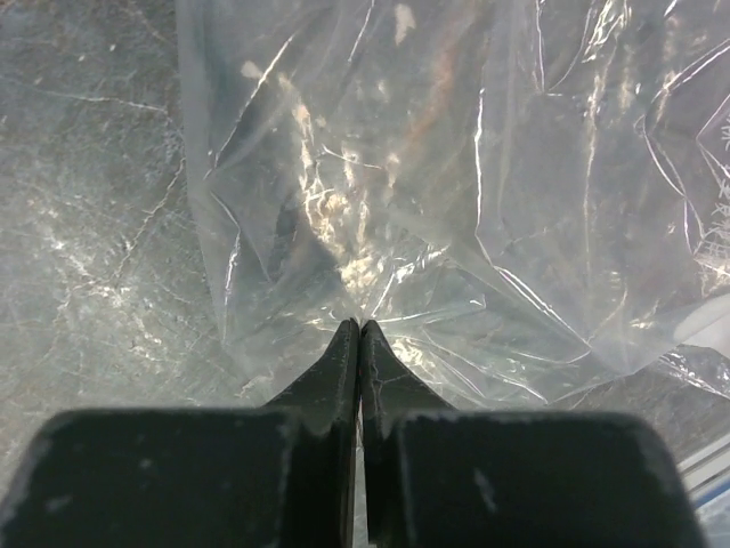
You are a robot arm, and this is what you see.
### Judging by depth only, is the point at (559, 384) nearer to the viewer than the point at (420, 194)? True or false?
False

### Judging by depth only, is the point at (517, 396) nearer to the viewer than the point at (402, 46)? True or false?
False

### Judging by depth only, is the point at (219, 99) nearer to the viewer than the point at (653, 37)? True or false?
True

